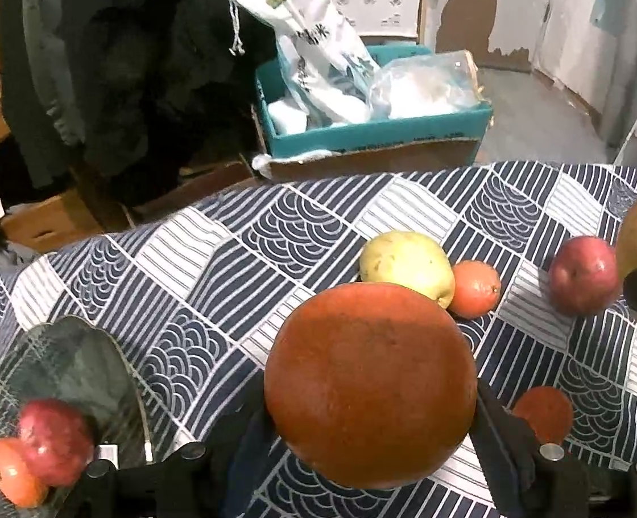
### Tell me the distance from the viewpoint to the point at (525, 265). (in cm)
28.8

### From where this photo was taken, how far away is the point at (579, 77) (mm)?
1164

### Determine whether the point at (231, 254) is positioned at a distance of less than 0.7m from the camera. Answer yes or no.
Yes

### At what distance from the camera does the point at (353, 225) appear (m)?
0.309

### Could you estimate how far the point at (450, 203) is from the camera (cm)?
31.6

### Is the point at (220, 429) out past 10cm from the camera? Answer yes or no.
No

